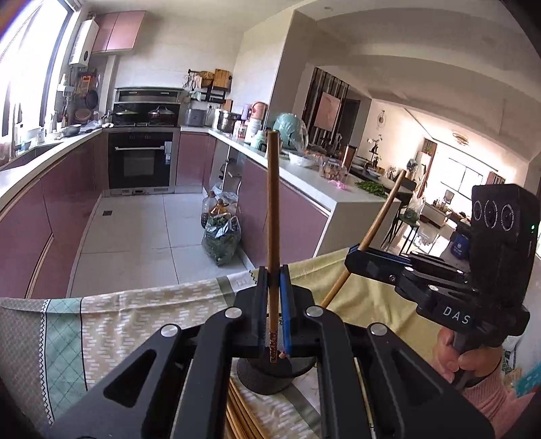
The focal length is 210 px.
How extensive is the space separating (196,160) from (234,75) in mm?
1322

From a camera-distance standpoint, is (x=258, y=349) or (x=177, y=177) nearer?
(x=258, y=349)

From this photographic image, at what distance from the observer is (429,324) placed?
38.0 centimetres

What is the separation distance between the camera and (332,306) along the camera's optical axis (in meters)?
0.412

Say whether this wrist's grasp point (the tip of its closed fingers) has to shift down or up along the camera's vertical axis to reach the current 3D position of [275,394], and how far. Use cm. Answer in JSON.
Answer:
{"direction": "down", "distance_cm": 22.3}

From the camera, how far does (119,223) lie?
1.564 m

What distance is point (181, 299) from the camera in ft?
1.120

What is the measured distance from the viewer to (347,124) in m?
3.889

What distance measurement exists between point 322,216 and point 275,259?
0.715 m

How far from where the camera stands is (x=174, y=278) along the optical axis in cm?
125.9

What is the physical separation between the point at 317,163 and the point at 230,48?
2404mm

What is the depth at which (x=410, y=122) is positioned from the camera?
15.567ft

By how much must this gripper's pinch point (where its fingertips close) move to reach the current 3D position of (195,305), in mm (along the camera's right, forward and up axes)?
(-140, 210, -125)

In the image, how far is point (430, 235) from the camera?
354.4 centimetres

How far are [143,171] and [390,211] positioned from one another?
238.0 centimetres

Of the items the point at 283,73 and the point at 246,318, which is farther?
the point at 283,73

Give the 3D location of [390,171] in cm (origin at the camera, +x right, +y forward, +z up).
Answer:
(324.1, 493.9, 128.9)

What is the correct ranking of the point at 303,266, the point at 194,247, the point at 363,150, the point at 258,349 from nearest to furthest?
the point at 258,349, the point at 303,266, the point at 194,247, the point at 363,150

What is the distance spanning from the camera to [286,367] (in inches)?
7.49

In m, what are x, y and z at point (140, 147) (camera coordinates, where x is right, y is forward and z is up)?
(-1.426, 1.833, 0.778)

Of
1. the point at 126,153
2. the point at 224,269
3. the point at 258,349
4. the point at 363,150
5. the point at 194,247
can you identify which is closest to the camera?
the point at 258,349

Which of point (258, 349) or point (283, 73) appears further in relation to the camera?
point (283, 73)

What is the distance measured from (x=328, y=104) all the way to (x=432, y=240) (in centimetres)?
353.4

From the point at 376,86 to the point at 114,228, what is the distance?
491.2 cm

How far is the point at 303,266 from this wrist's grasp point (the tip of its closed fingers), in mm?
408

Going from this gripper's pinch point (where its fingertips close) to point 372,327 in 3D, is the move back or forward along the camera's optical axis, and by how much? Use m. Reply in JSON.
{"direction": "back", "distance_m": 0.062}

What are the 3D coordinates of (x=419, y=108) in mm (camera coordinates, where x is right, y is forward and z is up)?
(3034, 3033, 2274)
